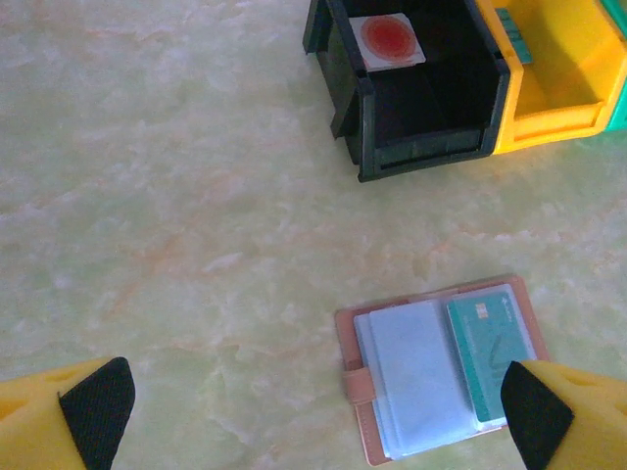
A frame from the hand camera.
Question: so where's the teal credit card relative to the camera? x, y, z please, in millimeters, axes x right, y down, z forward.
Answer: [133, 69, 291]

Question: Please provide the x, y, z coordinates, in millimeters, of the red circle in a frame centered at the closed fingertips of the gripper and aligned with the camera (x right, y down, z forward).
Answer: [69, -213, 263]

